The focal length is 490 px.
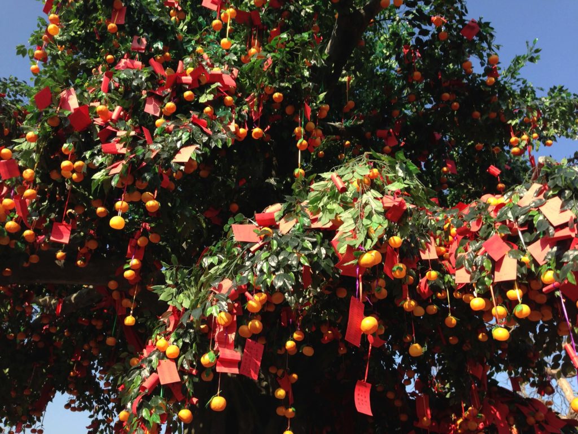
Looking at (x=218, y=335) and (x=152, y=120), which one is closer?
(x=218, y=335)

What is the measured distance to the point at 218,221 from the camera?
415cm

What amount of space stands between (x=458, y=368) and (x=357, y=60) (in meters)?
2.80

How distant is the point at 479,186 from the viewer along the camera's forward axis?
506 centimetres

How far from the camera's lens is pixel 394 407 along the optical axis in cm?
480

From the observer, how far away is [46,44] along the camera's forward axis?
421 cm

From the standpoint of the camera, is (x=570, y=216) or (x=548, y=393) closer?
(x=570, y=216)

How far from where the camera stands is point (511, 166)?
4914mm

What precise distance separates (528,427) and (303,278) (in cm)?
288

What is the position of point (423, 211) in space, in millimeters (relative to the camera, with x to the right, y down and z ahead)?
(767, -34, 2805)

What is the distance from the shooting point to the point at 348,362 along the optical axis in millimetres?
4926

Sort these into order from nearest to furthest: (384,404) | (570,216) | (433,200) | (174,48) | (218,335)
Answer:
1. (570,216)
2. (218,335)
3. (433,200)
4. (174,48)
5. (384,404)

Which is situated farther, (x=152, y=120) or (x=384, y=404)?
(x=384, y=404)

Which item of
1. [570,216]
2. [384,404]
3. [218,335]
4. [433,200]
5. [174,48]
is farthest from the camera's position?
[384,404]

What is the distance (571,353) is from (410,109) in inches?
138

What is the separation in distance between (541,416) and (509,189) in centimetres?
257

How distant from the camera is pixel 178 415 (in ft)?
9.37

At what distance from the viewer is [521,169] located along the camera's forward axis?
5086 millimetres

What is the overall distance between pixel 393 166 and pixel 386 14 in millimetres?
3400

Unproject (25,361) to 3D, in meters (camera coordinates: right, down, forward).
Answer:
(-2.69, 1.47, 5.03)

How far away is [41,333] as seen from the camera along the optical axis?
5230mm

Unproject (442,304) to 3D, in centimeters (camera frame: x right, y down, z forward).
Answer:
(118, 67, 380)

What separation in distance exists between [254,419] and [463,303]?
1949 millimetres
